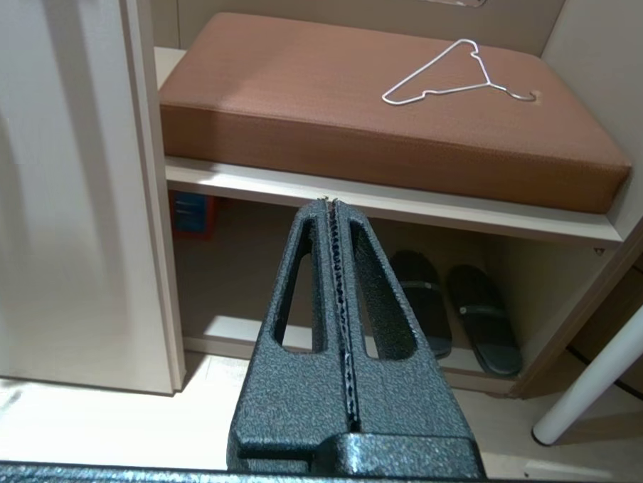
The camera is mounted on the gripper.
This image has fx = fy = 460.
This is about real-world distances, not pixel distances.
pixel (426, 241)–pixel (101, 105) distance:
87.3 cm.
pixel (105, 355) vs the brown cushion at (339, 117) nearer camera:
The brown cushion at (339, 117).
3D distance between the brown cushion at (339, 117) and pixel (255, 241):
51.4 cm.
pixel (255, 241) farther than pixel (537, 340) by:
22.2 cm.
